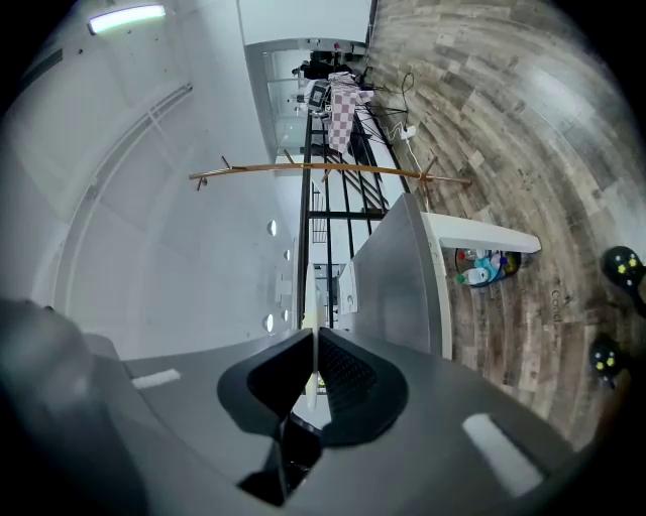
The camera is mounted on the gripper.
**Question:** distance from camera to point 219,274? Use metres. Round it. Just the number.
**Answer:** 3.8

**Question:** distance from camera to point 272,195? Use metres. Round it. Just the number.
**Answer:** 4.7

**Question:** distance from camera to point 241,285? Use metres. Round it. Just the number.
**Answer:** 4.9

**Question:** distance from camera to point 211,133? Use metres. Round it. Just the number.
**Answer:** 2.6

**Question:** distance from camera to point 212,179? Use metres. Round it. Just the number.
**Answer:** 3.2

**Question:** distance from camera to point 441,287? Use metres. Round it. Just the number.
**Answer:** 0.2

**Question:** quick q: point 435,227 under 0.1 m from the cam?
**Answer:** no

**Question:** From point 441,287, how far is point 219,274? Use metres. Round it. Just the number.
**Answer:** 4.6

